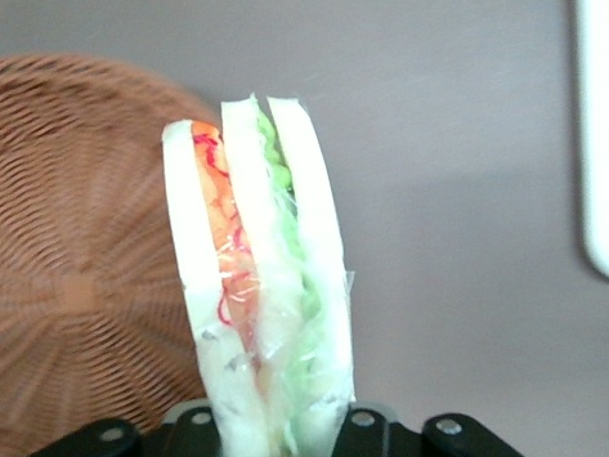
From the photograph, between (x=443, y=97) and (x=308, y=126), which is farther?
(x=443, y=97)

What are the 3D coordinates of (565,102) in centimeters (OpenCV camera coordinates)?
(17.9, -8.6, 33.2)

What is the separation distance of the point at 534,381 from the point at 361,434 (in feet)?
0.933

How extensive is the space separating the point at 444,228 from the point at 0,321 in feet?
1.010

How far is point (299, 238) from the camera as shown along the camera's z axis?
0.126 metres

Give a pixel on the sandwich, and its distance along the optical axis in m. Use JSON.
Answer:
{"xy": [260, 316], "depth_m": 0.117}

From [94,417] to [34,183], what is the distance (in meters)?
0.162

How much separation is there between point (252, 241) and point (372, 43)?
0.255 m

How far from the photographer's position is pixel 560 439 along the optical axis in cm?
34.7

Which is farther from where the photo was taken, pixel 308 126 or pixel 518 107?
pixel 518 107

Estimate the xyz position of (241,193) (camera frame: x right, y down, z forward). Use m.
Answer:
(-0.016, -0.009, 0.126)

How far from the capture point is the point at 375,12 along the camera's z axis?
0.333 metres

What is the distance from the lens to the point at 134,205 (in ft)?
1.090

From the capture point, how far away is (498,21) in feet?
1.084

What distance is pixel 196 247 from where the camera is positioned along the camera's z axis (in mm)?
122

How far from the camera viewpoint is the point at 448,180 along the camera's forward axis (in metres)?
0.339

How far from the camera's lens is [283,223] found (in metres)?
0.126
